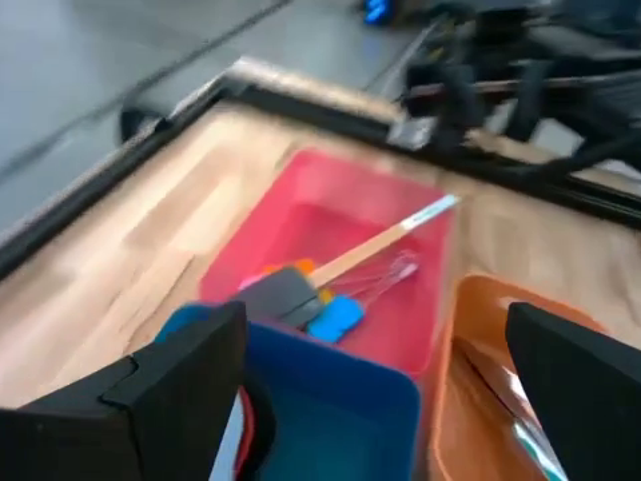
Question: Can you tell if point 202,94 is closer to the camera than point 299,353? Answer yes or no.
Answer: no

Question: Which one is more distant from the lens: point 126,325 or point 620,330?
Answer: point 620,330

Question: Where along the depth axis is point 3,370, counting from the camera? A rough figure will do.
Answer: 33 cm

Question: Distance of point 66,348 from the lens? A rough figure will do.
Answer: 35 cm

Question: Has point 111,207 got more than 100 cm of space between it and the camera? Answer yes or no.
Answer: no

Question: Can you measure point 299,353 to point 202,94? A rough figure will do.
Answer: 49 cm

